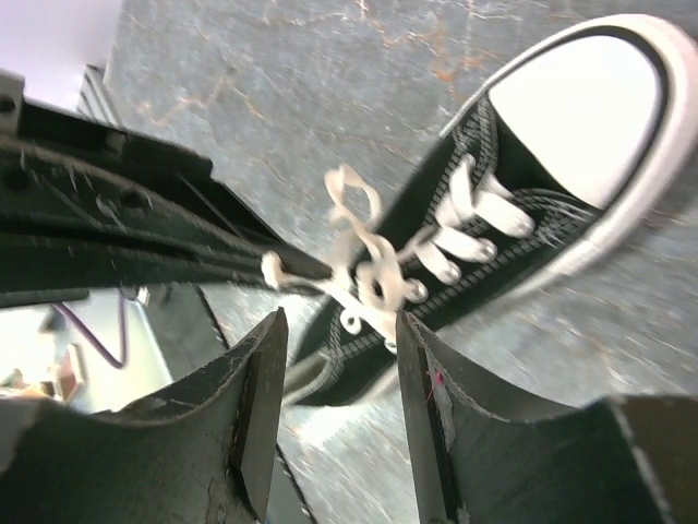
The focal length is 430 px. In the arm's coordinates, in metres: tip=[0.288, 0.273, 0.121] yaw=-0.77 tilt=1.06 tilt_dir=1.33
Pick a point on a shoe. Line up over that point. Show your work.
Shoe: pixel (556, 158)
Going straight down, the gripper lands at: (427, 308)
Offset right in the image: about 0.054 m
Offset up in the image: about 0.059 m
Image right, in the arm's axes = (cos(yaw), sin(yaw)) = (cos(-0.77), sin(-0.77)) = (0.718, -0.696)
Image up, in the arm's axes = (-sin(yaw), cos(yaw)) = (0.696, 0.718)
Move = offset right * image right + offset up * image up = 0.054 * (0.718, -0.696) + 0.059 * (0.696, 0.718) = (0.080, 0.005) m
Goal = tip + move = (0.288, 0.273) + (0.080, 0.005) = (0.368, 0.278) m
Length of the move = sqrt(0.080^2 + 0.005^2) = 0.080 m
Already lined up (within 0.02 m)? 0.080 >= 0.02, so no
